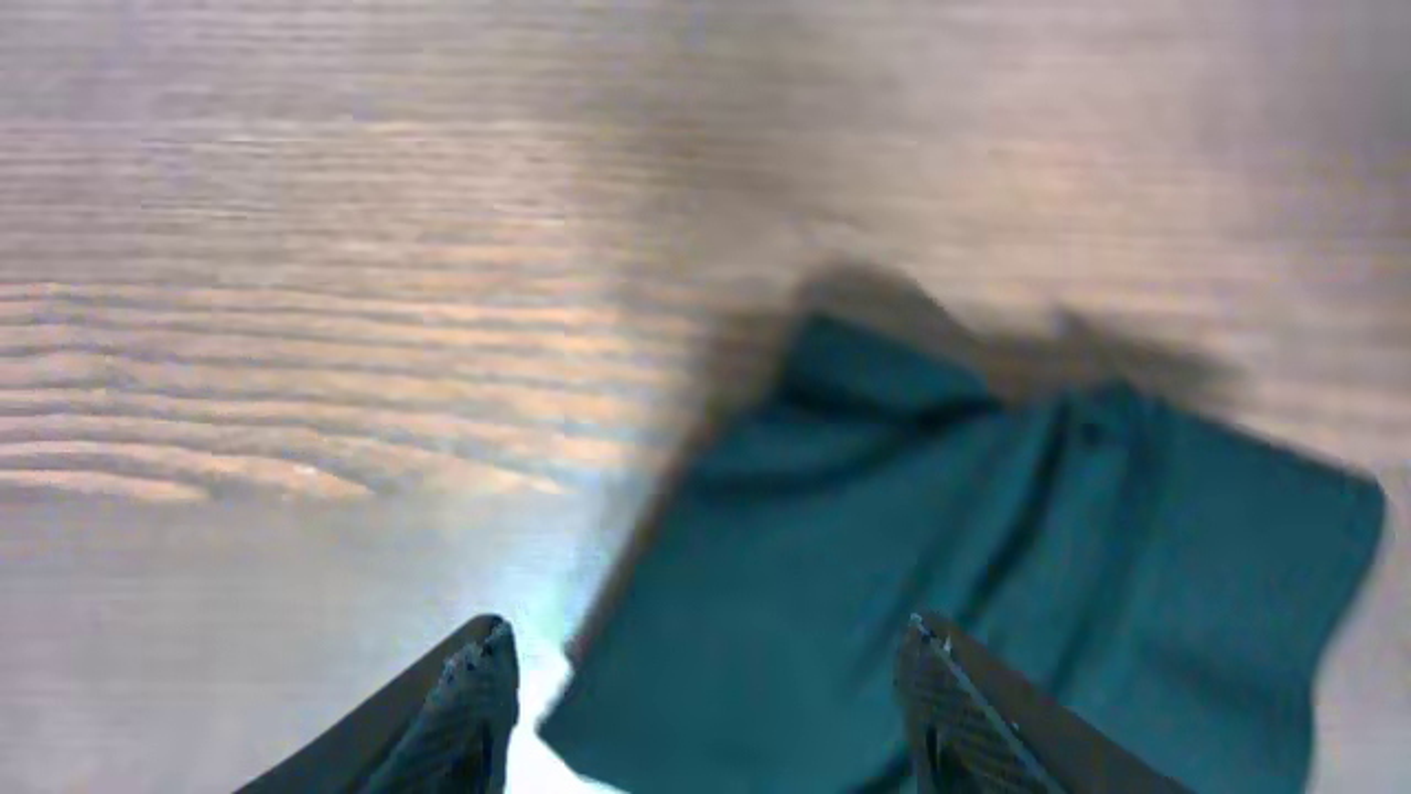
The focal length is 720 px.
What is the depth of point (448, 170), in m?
0.27
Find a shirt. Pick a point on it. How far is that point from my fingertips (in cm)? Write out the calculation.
Where the fingertips would meet: at (704, 651), depth ≈ 9.5 cm
Shirt: at (995, 550), depth ≈ 22.7 cm
Forward = object depth - fingertip depth = 22.7 - 9.5 = 13.2 cm
Right of the fingertips ≈ 9.1 cm
Down from the fingertips ≈ 1.5 cm
Total distance = sqrt(forward^2 + right^2 + down^2) = sqrt(13.2^2 + 9.1^2 + 1.5^2) = 16.1 cm
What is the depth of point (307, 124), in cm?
26.8
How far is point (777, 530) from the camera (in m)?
0.25
